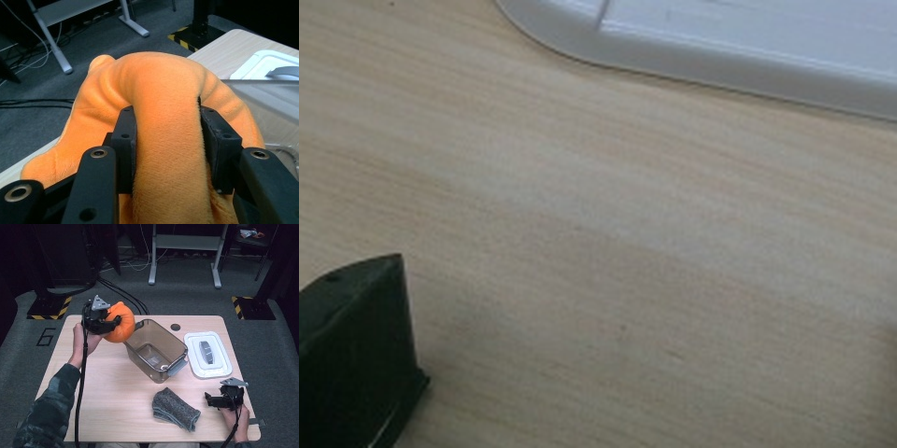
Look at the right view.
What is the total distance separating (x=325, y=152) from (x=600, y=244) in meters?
0.063

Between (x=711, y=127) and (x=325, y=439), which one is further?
(x=711, y=127)

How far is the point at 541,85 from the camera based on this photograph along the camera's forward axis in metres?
0.129

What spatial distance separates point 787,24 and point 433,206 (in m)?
0.086

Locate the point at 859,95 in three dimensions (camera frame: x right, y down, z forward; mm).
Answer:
(58, -28, 120)

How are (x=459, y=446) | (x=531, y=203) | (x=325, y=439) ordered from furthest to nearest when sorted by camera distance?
(x=531, y=203)
(x=459, y=446)
(x=325, y=439)

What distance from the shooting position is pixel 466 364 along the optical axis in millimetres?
99

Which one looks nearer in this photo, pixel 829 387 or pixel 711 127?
pixel 829 387

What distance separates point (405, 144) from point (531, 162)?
0.028 meters

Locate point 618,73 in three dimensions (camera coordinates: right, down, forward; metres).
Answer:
(0.005, -0.035, 0.131)

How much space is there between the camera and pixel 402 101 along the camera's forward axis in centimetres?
12.9

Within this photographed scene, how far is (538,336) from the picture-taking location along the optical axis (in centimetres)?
10.1

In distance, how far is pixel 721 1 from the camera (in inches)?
5.04

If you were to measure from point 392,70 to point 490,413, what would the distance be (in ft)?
0.276

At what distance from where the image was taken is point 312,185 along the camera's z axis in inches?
4.68

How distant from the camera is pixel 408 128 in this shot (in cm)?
12.5

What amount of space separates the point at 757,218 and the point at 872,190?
2.6cm

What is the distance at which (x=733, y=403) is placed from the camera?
93 mm

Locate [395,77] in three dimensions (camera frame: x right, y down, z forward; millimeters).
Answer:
(-47, -34, 133)

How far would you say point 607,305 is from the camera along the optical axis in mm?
103

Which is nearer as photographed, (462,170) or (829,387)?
(829,387)

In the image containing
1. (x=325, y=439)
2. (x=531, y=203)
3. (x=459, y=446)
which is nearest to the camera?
(x=325, y=439)

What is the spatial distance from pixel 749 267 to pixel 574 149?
4.4 cm
